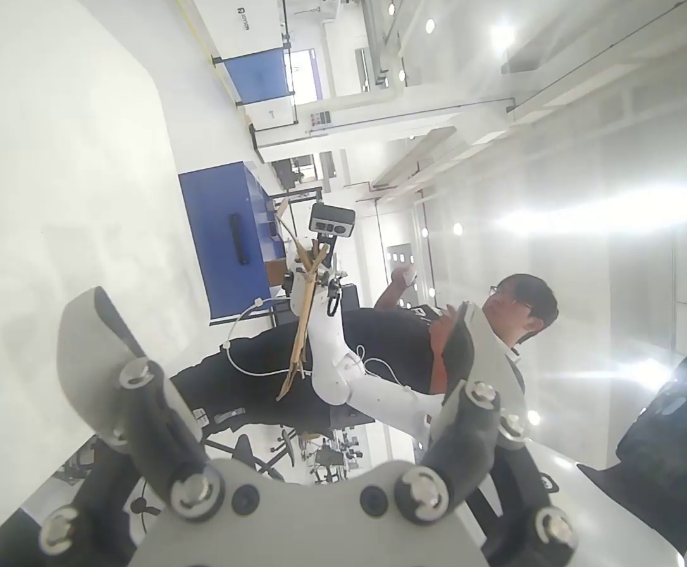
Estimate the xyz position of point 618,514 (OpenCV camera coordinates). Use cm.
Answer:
(31.8, 26.4, 33.6)

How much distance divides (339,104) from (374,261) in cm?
338.9

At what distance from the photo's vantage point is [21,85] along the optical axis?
0.911 ft

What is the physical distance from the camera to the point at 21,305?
0.245 metres

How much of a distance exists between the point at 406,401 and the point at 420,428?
60 mm

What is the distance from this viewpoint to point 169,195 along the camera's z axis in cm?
63.0

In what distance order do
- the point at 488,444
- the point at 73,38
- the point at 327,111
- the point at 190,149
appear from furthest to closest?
the point at 327,111 > the point at 190,149 > the point at 73,38 > the point at 488,444

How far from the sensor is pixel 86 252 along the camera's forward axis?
0.347 m

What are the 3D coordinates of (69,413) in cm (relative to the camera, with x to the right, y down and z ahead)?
(-28.6, 13.6, 27.4)

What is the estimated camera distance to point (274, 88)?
4984 millimetres

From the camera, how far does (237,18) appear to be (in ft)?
11.551

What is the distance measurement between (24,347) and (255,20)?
4.829 meters

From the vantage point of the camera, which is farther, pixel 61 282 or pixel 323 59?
pixel 323 59

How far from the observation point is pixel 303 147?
6.318 meters

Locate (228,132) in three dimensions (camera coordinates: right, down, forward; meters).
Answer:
(-1.721, -2.277, 4.411)

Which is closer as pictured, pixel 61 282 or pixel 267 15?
pixel 61 282

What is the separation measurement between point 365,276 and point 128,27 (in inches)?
236.05

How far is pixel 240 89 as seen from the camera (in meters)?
4.821

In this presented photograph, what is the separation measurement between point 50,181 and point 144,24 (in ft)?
9.473

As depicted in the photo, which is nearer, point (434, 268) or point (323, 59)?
point (323, 59)

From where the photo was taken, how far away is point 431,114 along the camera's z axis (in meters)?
5.714

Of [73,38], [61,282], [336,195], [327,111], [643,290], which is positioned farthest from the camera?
[336,195]

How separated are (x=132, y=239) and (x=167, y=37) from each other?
3.298 meters
